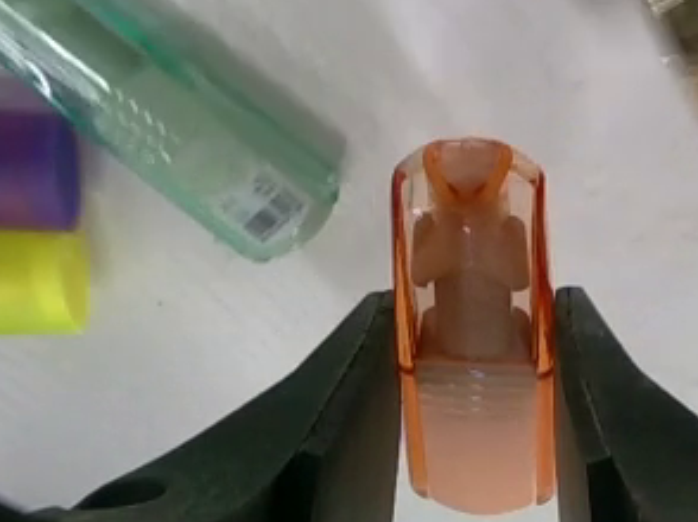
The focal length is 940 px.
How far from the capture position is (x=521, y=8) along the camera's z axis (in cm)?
18.2

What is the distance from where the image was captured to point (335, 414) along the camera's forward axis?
0.096m

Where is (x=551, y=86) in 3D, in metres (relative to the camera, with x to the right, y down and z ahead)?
(0.042, -0.037, 0.192)

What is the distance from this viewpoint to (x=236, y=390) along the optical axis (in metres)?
0.244

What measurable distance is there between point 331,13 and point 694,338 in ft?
0.407

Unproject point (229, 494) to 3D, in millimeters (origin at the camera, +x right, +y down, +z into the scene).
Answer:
(-9, 18, 76)

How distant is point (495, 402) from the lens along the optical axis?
0.145 m

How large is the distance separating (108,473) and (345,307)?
0.083m

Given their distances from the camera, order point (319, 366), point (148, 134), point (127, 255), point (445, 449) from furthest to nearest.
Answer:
point (127, 255), point (148, 134), point (445, 449), point (319, 366)

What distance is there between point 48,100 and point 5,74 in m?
0.014

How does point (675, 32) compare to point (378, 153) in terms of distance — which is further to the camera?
point (378, 153)

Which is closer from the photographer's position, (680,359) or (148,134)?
(148,134)

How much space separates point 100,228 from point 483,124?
0.087 metres

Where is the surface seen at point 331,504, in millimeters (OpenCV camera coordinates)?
(-1, 21, 86)

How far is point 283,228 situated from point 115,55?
0.047m

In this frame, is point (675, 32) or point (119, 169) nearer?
point (675, 32)

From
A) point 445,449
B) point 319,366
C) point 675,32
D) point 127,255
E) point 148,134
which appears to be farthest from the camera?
point 127,255

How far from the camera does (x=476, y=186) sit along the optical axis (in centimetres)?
12.7

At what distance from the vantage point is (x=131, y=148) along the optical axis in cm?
19.0

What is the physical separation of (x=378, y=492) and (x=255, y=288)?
0.379 ft

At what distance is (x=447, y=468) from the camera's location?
16.0 cm

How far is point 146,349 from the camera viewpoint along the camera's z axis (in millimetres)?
237

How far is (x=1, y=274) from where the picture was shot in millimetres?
205
